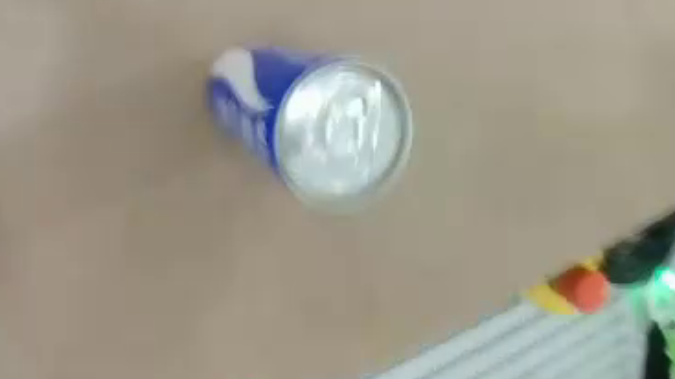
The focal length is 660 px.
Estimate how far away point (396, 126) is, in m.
0.242
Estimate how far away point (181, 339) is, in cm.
35.5
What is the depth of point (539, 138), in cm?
44.2
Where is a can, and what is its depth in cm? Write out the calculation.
Location: (322, 118)
Opposite edges: (297, 194), (317, 55)
Size in pixels = sqrt((317 - 297)^2 + (194 - 55)^2) = 140 px
Physical size ≈ 4.9 cm
Depth = focal length * physical size / size in pixels = 660 * 4.9 / 140 = 23.1 cm
